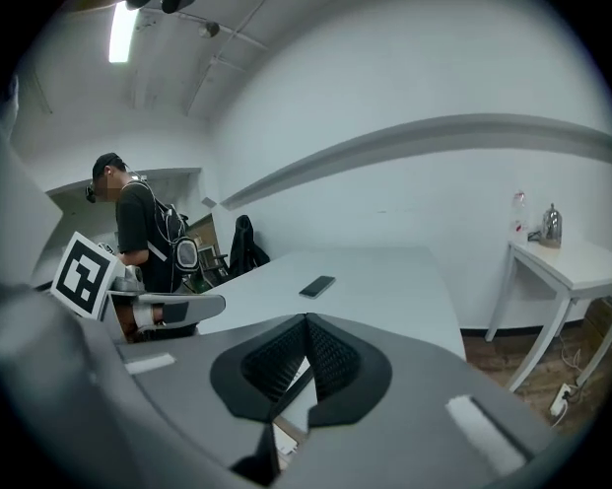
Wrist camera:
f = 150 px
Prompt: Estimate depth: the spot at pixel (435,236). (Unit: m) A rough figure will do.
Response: Around 0.77 m

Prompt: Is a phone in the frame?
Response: Yes

